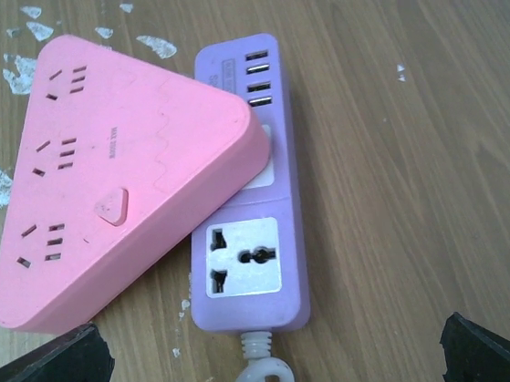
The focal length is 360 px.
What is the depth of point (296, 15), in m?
0.270
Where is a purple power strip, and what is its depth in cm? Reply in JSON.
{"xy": [249, 269], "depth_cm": 15.5}
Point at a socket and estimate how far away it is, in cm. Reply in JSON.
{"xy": [128, 160], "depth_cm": 15.0}
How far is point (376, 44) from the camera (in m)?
0.273
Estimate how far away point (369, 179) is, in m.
0.228
